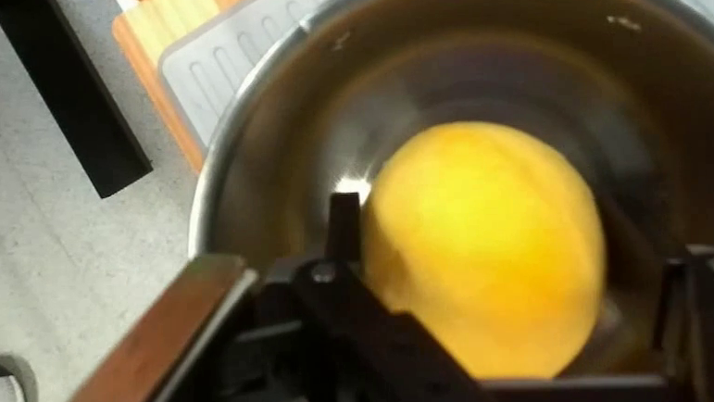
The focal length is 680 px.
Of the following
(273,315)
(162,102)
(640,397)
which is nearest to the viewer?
(640,397)

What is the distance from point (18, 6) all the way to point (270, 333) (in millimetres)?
947

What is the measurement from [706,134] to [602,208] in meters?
0.03

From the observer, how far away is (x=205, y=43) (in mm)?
235

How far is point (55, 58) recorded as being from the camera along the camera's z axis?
2.986 feet

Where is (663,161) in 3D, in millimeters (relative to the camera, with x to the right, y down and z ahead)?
(75, -10, 165)

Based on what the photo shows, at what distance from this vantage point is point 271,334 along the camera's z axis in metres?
0.12

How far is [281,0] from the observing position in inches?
8.94

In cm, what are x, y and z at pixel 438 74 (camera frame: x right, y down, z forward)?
(2.1, -3.3, 17.3)

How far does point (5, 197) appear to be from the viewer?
100.0 cm

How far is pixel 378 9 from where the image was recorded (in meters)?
0.14

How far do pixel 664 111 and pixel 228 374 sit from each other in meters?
0.11

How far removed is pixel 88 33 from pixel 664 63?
3.026 feet

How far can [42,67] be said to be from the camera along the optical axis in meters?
0.92

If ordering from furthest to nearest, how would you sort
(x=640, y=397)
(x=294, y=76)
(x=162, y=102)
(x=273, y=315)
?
(x=162, y=102)
(x=294, y=76)
(x=273, y=315)
(x=640, y=397)

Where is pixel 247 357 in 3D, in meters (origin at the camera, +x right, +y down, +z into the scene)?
(-0.018, 0.026, 0.114)

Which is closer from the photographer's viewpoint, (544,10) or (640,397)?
(640,397)

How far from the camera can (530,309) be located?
0.14 metres

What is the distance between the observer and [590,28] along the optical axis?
0.15 metres

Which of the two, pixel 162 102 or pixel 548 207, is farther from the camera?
pixel 162 102

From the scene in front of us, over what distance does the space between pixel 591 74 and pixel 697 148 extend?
3.0 centimetres

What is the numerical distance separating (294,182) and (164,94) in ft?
0.31

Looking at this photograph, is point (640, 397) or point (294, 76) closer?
point (640, 397)
